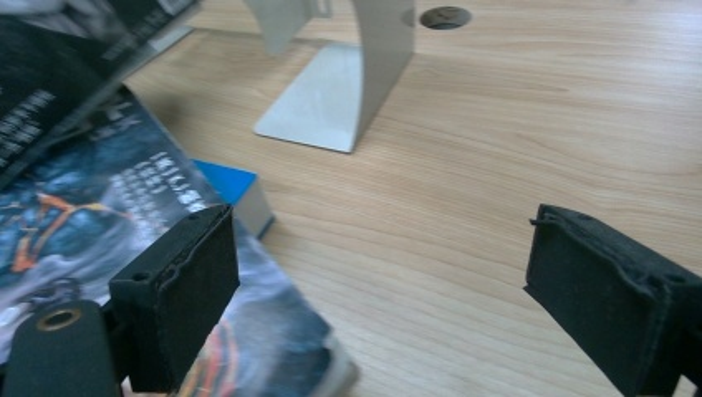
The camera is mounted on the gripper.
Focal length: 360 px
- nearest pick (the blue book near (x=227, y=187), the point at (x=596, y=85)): the blue book near (x=227, y=187)
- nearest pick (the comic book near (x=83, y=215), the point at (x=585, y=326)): the point at (x=585, y=326)
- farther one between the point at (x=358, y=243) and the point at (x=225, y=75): the point at (x=225, y=75)
